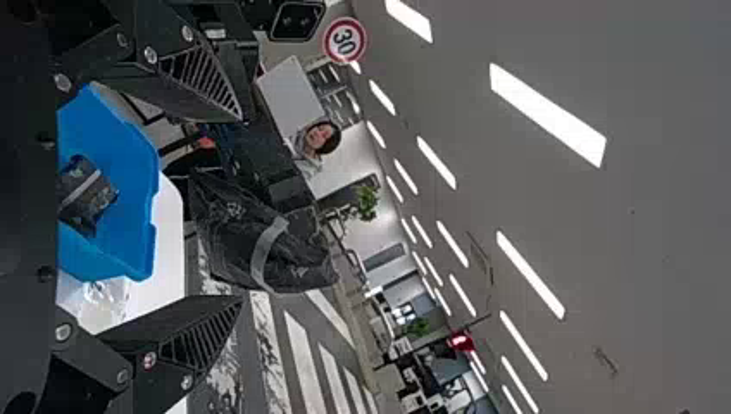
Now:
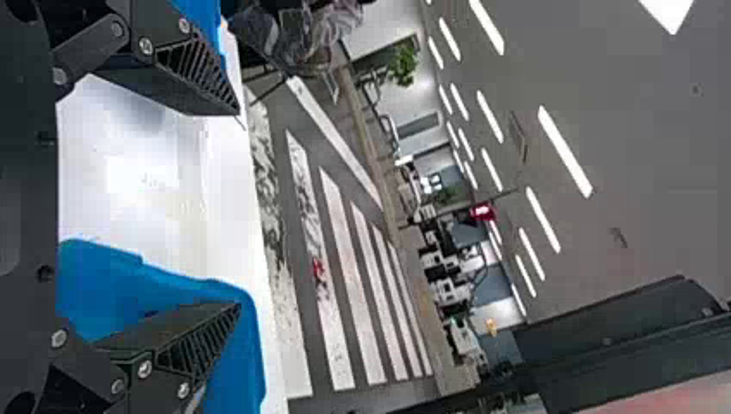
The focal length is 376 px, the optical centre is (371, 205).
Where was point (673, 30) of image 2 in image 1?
[597, 164]
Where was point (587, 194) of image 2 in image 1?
[560, 315]
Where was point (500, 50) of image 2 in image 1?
[452, 185]
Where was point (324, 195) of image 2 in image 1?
[289, 339]
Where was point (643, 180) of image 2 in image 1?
[611, 297]
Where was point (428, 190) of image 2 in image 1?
[401, 321]
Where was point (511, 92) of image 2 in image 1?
[468, 220]
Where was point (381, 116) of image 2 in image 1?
[347, 250]
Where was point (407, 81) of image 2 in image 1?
[370, 216]
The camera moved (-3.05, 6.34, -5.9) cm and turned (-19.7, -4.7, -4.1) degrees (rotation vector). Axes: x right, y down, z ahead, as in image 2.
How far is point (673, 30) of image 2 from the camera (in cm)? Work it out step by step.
In image 1: (597, 164)
Lens distortion: small
Without the rotation = (597, 164) rotated by (19.7, 4.7, 4.1) degrees = (675, 37)
Shift in y = 37 - 30 = 7 px, too small to triangulate
Depth by eye ≈ 217.5 cm
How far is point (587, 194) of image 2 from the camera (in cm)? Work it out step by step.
In image 1: (560, 315)
Lens distortion: small
Without the rotation = (560, 315) rotated by (19.7, 4.7, 4.1) degrees = (587, 199)
Shift in y = 199 - 194 = 5 px, too small to triangulate
Depth by eye ≈ 429.9 cm
